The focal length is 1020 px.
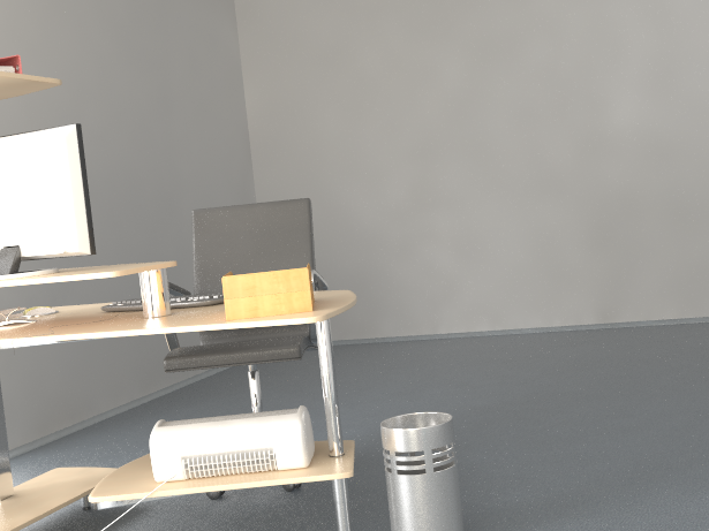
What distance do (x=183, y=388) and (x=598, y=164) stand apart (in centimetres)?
305

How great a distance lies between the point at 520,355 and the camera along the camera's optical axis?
6091 millimetres

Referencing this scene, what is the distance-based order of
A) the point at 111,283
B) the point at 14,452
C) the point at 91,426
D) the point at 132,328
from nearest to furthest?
the point at 132,328 → the point at 14,452 → the point at 91,426 → the point at 111,283

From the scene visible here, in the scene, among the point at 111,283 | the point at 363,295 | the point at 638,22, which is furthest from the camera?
the point at 363,295

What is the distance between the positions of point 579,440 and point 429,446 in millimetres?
1299

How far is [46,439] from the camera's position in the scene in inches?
200

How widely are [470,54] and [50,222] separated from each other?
452 cm

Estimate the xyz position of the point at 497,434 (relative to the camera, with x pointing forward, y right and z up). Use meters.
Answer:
(4.18, 0.59, -0.70)

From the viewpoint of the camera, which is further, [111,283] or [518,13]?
[518,13]

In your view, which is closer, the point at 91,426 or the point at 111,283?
the point at 91,426

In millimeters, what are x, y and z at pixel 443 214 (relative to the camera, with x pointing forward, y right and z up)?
(7128, 623, 355)

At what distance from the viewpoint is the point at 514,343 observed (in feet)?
21.5

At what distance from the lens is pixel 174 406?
5709 millimetres

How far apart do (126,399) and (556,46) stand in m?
3.56

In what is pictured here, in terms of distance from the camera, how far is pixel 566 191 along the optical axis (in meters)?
6.83

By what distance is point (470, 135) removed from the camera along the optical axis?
7.01m

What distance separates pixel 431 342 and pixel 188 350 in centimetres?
355

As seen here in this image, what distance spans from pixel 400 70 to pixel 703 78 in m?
2.05

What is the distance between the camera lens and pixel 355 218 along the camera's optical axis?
7347mm

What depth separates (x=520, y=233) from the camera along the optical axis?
6959 millimetres

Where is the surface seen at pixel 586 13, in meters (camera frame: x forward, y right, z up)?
(6.68, 1.54, 1.68)

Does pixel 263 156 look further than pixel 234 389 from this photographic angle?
Yes

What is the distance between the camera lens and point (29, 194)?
300 centimetres
